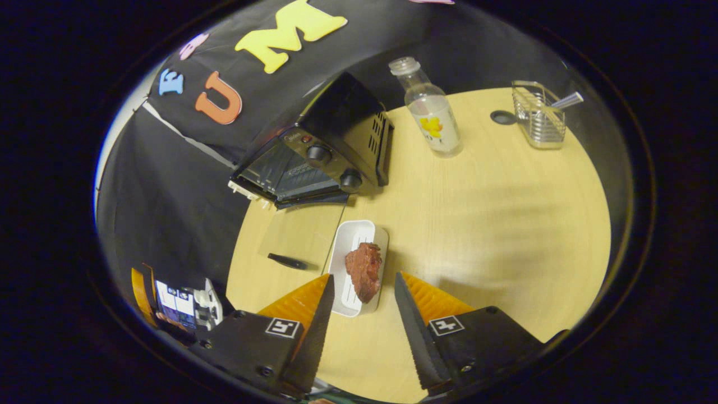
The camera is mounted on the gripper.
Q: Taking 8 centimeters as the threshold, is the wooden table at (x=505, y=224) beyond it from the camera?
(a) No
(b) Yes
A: (b)
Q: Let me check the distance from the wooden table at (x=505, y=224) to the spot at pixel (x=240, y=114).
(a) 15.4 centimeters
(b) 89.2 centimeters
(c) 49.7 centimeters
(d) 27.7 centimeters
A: (b)
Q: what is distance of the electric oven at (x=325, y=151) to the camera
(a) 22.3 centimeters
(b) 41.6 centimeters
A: (a)
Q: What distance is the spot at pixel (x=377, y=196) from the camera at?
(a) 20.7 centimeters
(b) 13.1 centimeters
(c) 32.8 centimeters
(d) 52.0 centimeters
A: (c)
